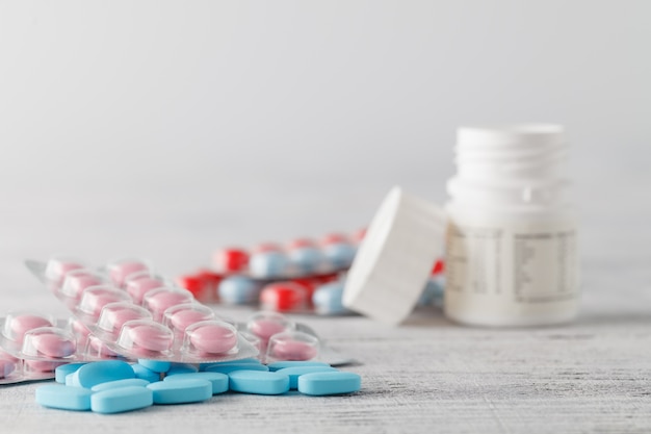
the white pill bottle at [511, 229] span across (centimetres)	4.2
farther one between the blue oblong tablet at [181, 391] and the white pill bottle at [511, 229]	white pill bottle
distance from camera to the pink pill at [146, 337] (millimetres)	452
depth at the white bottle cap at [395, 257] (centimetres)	54.6
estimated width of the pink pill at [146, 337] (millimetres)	9
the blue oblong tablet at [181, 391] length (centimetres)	1.7
